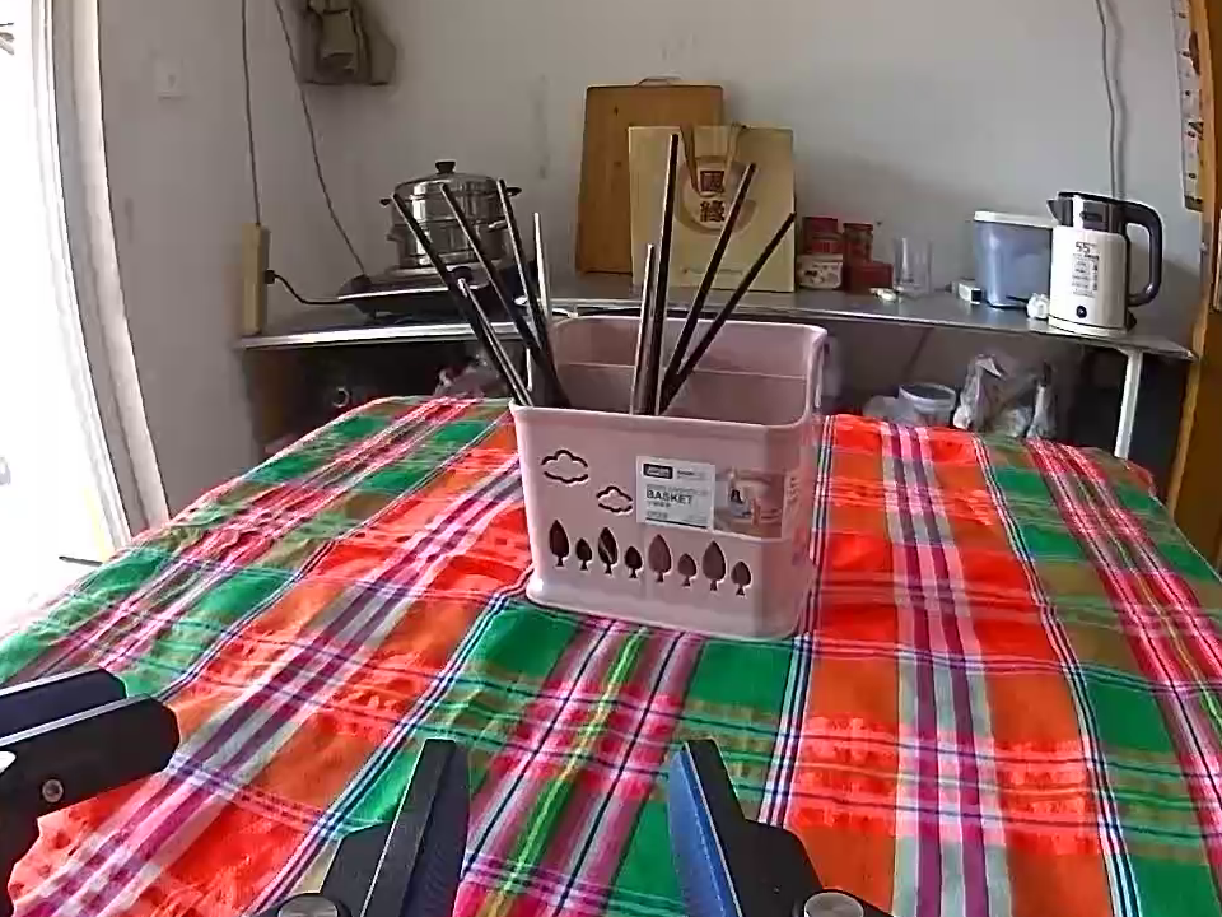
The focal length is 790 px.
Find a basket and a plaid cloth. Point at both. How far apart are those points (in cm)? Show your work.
Basket: pixel (684, 515), depth ≈ 36.8 cm
Plaid cloth: pixel (1030, 727), depth ≈ 29.1 cm
Offset in the image plane ≈ 17.3 cm
Depth offset = 36.8 - 29.1 = 7.7 cm
Total distance = √(offset in the image plane² + depth offset²) = √(17.3² + 7.7²) = 18.9 cm
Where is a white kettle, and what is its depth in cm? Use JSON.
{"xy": [1087, 263], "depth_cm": 98.8}
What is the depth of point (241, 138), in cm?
138.0
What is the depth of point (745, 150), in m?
1.259
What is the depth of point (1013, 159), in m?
1.291
